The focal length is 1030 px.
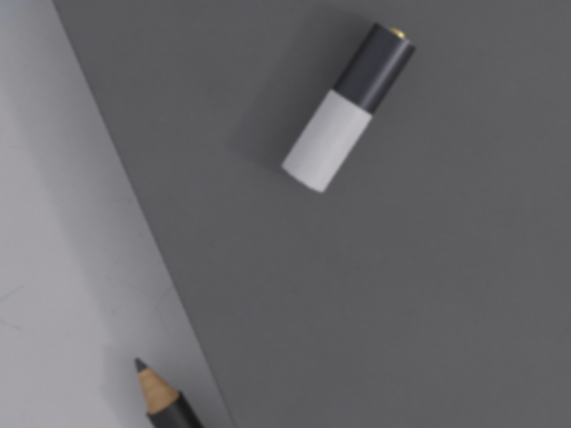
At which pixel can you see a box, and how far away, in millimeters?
(492, 162), 307 millimeters

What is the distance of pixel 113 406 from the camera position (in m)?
0.349

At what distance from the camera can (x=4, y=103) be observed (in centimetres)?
33.3

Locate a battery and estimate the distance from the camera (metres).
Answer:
(349, 107), 0.291 metres

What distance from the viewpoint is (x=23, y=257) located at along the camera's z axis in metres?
0.341

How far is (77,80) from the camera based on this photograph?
0.331 meters

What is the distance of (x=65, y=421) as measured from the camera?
35.0 centimetres
